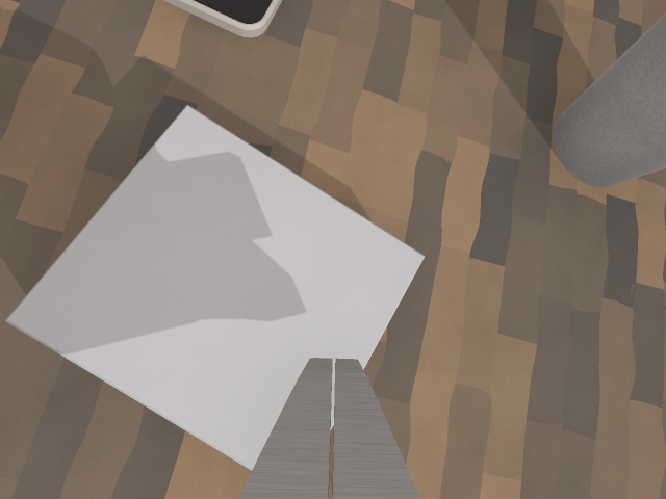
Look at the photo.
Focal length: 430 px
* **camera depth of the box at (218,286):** 147 millimeters
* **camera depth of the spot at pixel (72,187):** 172 millimeters
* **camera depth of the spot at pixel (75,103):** 180 millimeters
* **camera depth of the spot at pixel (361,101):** 206 millimeters
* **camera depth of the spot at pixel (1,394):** 152 millimeters
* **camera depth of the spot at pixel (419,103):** 212 millimeters
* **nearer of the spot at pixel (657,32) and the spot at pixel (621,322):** the spot at pixel (657,32)
